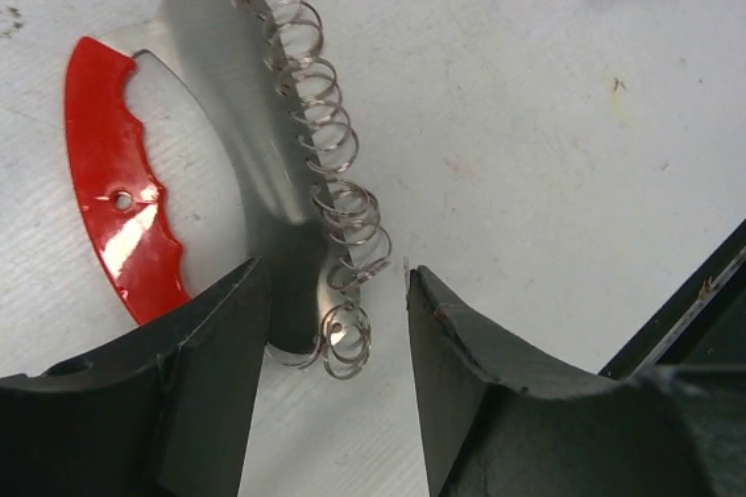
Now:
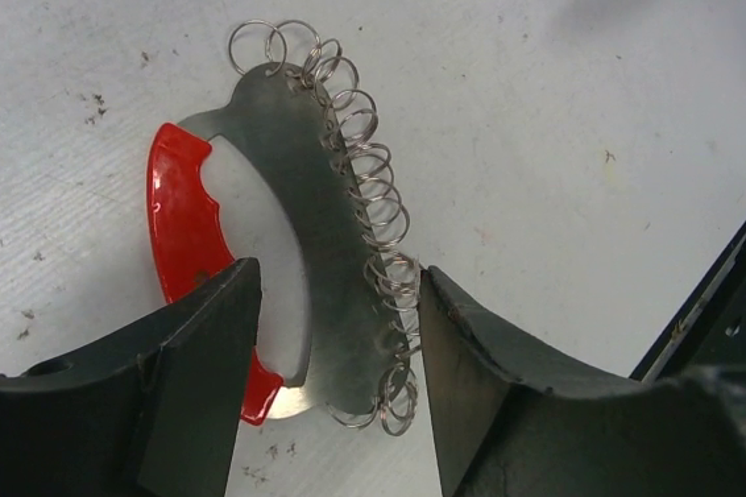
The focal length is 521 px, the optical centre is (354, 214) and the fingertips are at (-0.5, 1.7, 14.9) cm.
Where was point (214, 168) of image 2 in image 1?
[138, 85]
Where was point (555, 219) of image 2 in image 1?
[546, 153]
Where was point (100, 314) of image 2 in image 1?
[16, 233]
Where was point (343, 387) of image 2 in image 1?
[281, 323]
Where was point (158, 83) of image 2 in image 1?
out of view
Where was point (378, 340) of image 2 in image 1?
[323, 276]
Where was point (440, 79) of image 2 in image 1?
out of view
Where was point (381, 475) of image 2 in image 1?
[326, 420]
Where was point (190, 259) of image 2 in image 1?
[111, 180]
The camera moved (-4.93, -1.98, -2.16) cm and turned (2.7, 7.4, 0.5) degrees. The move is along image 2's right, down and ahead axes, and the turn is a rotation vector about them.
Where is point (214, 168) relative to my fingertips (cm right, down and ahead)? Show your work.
Match in image 1: (138, 85)
Lens distortion: small
With the camera's turn undone = (138, 85) rotated by (-2.7, -7.4, -0.5) degrees = (56, 106)
Disparity in x = 56 - 214 = -158 px
Pixels from centre = 56 - 354 = -298 px
Depth = (focal length * move right - pixels from centre * move ahead) / disparity = (521 * (-4.93) - (-298) * (-2.16)) / (-158) = (-2568.53 - 643.68) / (-158) = -3212.21 / (-158) = 20.3 cm
Right of the camera = (x - centre x) * depth / focal length = (214 - 354) * 20.3 / 521 = -5.5 cm
Down from the camera = (y - centre y) * depth / focal length = (168 - 214) * 20.3 / 521 = -1.8 cm
Offset = (right, down, depth) - fingertips = (-5.5, -1.8, 20.3) - (-0.5, 1.7, 14.9) = (-5.0, -3.5, 5.4) cm
Between the fingers? no
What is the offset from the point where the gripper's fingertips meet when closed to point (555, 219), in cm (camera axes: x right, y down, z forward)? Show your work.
Match in image 1: (546, 153)
Lens distortion: small
With the camera's turn undone = (546, 153) rotated by (-2.7, -7.4, -0.5) degrees = (472, 178)
Disparity in x = 472 - 555 = -83 px
Pixels from centre = 472 - 354 = 118 px
Depth = (focal length * move right - pixels from centre * move ahead) / disparity = (521 * (-4.93) - 118 * (-2.16)) / (-83) = (-2568.53 - (-254.88)) / (-83) = -2313.65 / (-83) = 27.9 cm
Right of the camera = (x - centre x) * depth / focal length = (555 - 354) * 27.9 / 521 = 10.8 cm
Down from the camera = (y - centre y) * depth / focal length = (219 - 214) * 27.9 / 521 = 0.3 cm
Offset = (right, down, depth) - fingertips = (10.8, 0.3, 27.9) - (-0.5, 1.7, 14.9) = (11.3, -1.4, 13.0) cm
Between the fingers? no
